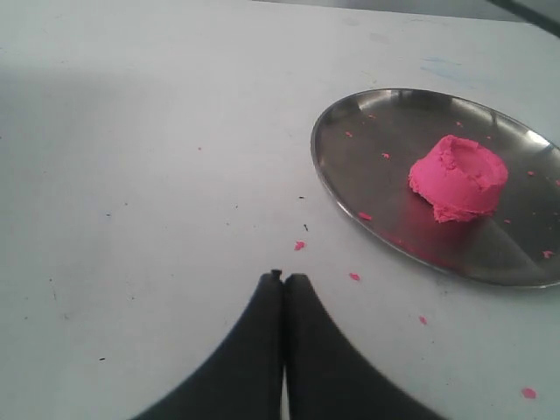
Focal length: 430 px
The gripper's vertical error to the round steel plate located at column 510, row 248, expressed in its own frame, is 9 cm down.
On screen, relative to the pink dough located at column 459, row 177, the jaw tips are lower.
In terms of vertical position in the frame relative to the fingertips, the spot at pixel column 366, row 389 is further down.
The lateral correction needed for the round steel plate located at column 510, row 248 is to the right.
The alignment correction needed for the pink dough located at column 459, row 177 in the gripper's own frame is 14 cm right and 4 cm down.
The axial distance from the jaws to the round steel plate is 20 cm.
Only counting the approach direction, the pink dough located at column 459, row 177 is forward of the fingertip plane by 22 cm.
